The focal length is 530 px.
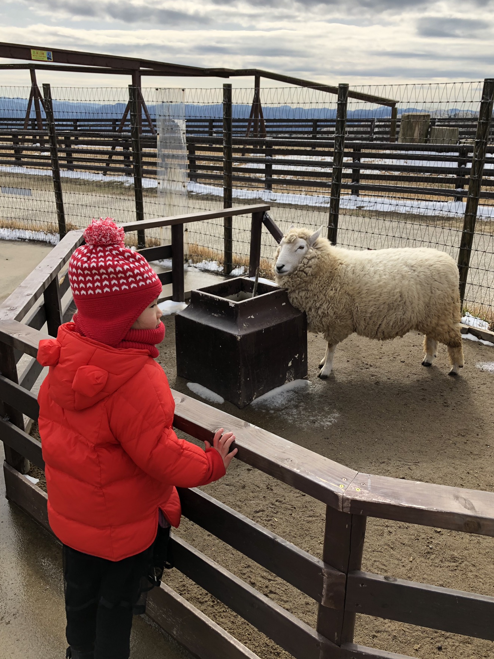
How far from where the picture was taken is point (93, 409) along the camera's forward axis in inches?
59.4

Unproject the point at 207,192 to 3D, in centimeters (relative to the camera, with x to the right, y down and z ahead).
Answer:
(-107, -366, 1423)

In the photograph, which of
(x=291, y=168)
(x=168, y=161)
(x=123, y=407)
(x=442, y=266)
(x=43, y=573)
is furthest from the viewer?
(x=291, y=168)

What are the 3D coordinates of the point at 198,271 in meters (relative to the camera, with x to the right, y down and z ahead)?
(-0.67, -0.81, 7.39)

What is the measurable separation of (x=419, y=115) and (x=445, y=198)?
229 cm

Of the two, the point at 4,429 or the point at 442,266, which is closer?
the point at 4,429

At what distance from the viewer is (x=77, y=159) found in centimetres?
1182

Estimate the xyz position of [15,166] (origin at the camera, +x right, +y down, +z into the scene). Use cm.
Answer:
(-738, -519, 1693)

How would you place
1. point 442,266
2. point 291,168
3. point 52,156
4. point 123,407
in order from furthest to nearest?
point 291,168, point 52,156, point 442,266, point 123,407

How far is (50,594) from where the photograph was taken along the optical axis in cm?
241

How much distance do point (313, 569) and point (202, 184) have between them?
49.6ft

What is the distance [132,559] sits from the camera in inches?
67.2

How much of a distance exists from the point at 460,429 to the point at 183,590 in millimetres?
2375

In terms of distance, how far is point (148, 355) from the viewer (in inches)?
62.7

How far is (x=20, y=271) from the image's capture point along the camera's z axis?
719cm

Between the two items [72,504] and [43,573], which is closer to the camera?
[72,504]

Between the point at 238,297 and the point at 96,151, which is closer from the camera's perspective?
the point at 238,297

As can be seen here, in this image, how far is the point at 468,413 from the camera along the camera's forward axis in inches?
162

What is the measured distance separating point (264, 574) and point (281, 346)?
1.93 metres

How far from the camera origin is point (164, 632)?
2.22m

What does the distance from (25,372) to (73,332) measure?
5.77ft

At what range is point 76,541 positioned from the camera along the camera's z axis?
163 cm

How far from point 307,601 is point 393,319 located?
2498 mm
